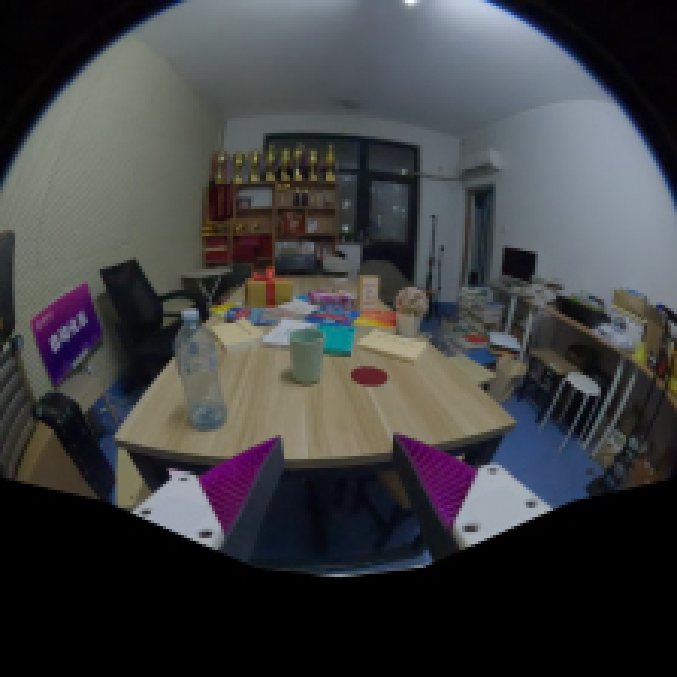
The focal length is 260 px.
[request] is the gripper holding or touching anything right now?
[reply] no, it's open and empty
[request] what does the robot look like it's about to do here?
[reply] probably move the cup onto the red coaster
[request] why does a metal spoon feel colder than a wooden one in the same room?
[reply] metal conducts heat away from your hand faster than wood does.
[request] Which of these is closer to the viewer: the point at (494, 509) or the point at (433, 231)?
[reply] the point at (494, 509)
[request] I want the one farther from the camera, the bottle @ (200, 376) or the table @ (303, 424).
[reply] the table
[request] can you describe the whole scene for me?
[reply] it's a cluttered office-like room with a wooden table in the middle, holding a clear plastic bottle, a green cup, a dark red disc and lots of papers and colourful items. a shelf topped with gold trophies stands at the back, with dark-framed glass next to it. there's a black office chair on the left and a messy desk with a monitor and a white stool on the right.
